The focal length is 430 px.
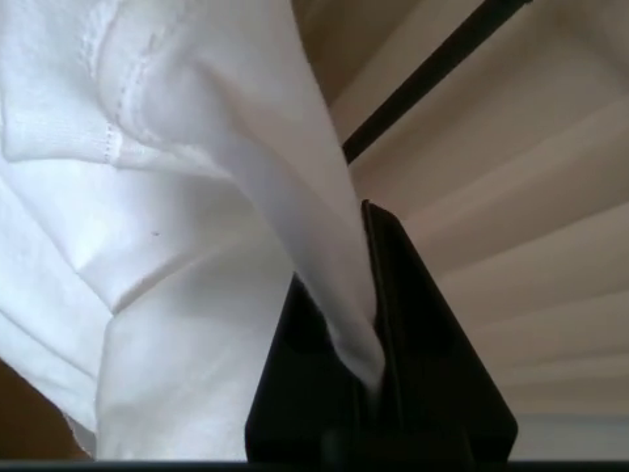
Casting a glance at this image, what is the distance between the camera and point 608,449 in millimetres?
983

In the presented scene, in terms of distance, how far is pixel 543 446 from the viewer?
3.671ft

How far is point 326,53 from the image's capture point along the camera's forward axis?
0.563m

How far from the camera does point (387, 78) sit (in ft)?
1.750
